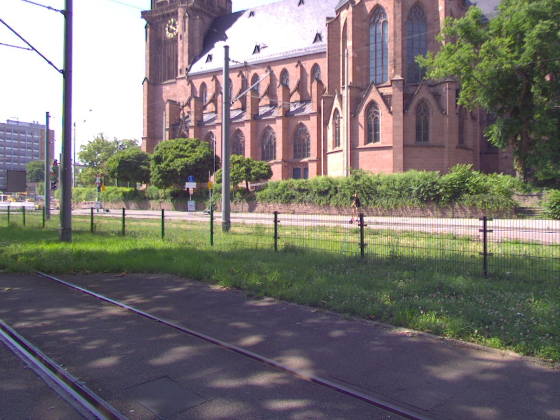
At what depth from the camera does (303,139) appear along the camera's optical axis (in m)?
58.2

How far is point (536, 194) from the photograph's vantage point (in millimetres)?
30778

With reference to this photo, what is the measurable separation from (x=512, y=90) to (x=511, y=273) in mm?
27616

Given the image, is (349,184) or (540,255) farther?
(349,184)

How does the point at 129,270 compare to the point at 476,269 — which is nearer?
the point at 476,269

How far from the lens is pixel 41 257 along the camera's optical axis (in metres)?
11.6

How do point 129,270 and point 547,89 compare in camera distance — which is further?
point 547,89

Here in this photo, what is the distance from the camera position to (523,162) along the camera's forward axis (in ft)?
110

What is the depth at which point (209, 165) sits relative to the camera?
50.9 m

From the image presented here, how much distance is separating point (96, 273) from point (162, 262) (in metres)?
1.45

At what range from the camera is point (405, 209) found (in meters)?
32.7

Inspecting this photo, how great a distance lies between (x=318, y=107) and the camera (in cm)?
5617

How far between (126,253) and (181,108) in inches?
2608

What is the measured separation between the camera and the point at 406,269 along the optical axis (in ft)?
28.3

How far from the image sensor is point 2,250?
13440 mm

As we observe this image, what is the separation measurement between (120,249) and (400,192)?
23.7 meters

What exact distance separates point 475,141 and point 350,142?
40.5 feet

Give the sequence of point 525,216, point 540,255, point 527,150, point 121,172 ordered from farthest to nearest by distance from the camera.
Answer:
point 121,172, point 527,150, point 525,216, point 540,255

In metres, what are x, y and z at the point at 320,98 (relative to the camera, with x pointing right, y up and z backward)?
(5.09, 13.48, -56.69)

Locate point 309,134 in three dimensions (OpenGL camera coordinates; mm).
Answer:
(3783, 9241, -57443)

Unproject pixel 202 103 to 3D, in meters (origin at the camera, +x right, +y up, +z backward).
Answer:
(-11.45, 15.35, -68.13)

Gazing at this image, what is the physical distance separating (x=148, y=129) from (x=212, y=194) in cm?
3604

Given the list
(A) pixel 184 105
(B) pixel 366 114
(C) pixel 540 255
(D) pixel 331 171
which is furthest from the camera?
(A) pixel 184 105
